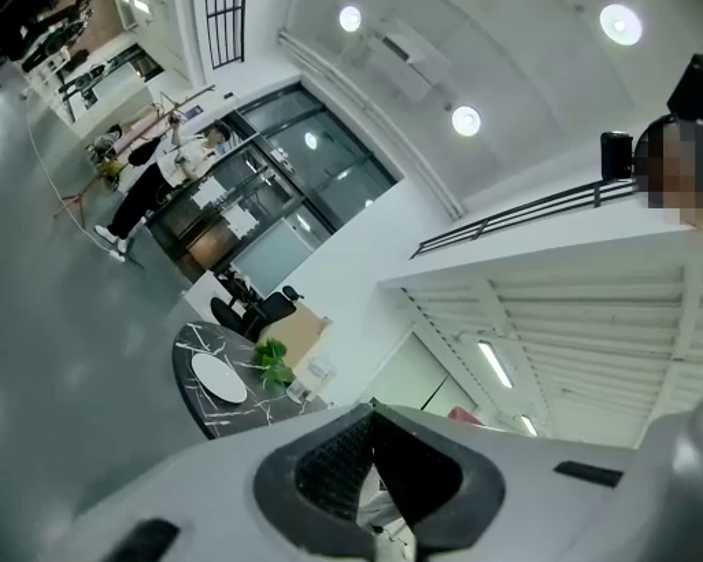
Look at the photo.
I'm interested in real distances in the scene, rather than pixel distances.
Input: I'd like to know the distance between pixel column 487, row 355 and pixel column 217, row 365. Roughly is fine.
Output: They're about 3.1 meters apart.
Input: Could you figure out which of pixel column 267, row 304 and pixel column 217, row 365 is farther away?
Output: Pixel column 267, row 304 lies farther out.
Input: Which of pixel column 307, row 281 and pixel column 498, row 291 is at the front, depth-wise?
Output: Pixel column 498, row 291 is closest.
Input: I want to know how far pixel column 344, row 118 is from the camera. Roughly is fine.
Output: Its depth is about 4.2 meters.
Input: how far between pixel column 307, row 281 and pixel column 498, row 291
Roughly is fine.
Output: It's about 2.8 meters.
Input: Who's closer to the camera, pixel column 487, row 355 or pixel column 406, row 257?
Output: Should be pixel column 487, row 355.
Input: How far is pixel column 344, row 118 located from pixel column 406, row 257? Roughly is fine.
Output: Around 3.5 meters, point to point.
